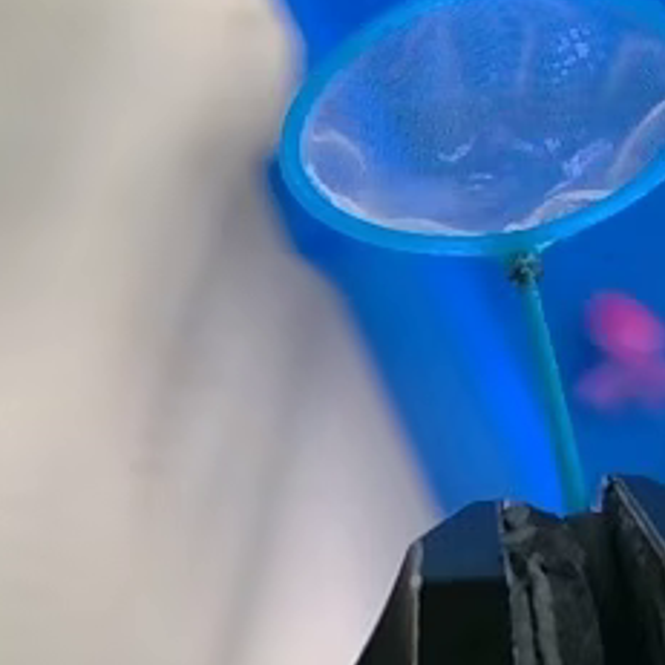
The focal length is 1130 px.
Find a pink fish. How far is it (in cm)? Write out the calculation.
Location: (629, 335)
Edge pixels: (641, 306), (641, 404)
Apparent span = 404 − 306 = 98 px
Actual span ≈ 2.7 cm
Distance = focal length × actual span ÷ apparent span = 1130 × 2.7 ÷ 98 = 31.1 cm
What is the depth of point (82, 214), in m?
0.309
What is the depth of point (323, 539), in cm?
27.4
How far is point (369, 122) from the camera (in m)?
0.202
